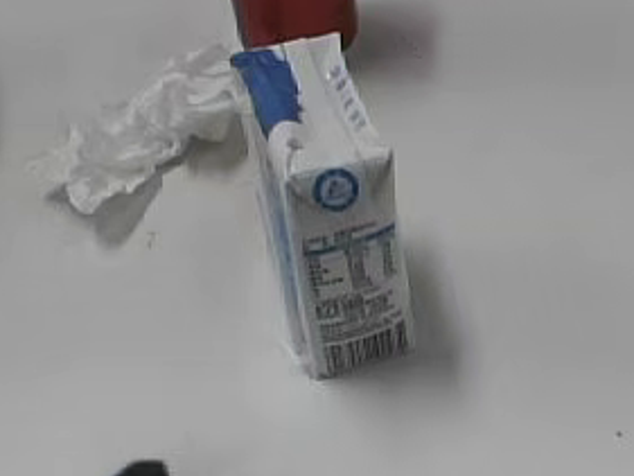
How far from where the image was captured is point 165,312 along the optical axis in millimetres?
427

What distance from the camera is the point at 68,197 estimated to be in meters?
0.473

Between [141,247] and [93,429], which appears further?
[141,247]

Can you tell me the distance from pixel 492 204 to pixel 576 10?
0.438 ft

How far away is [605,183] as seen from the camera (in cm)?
45.0

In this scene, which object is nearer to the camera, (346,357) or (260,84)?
(260,84)

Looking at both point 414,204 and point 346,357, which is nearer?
point 346,357

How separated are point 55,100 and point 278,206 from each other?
0.661 feet

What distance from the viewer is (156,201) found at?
467 mm

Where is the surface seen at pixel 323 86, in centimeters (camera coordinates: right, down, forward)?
(0.2, -4.7, 35.4)

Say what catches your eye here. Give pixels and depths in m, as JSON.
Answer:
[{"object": "milk", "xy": [328, 215], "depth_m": 0.338}]

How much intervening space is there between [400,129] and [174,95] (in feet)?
0.312

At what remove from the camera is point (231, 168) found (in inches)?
18.77

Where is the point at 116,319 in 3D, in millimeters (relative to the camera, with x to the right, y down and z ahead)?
(-75, 31, 428)

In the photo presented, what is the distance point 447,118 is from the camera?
485 millimetres

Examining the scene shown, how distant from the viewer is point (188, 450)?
38.5 cm

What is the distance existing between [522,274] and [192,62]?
6.54 inches

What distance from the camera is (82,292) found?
43.8cm
